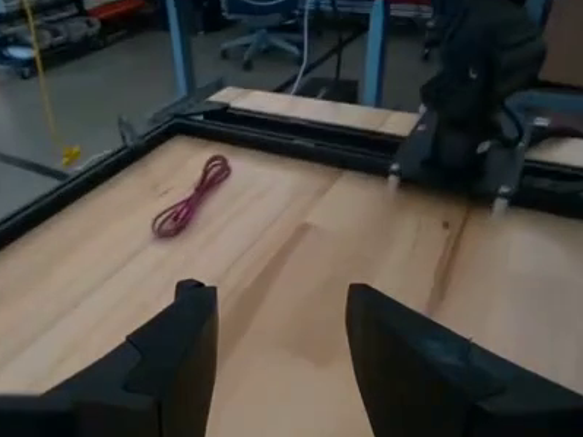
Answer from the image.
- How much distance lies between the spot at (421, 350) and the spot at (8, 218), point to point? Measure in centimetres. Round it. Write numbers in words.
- fifty centimetres
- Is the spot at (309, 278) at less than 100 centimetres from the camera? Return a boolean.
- true
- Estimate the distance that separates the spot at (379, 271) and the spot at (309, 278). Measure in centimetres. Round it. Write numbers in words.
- six centimetres
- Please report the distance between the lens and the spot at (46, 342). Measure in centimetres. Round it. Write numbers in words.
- thirty-five centimetres
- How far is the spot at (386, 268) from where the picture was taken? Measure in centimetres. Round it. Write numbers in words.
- forty-two centimetres
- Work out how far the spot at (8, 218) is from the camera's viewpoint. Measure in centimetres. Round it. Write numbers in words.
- forty-six centimetres
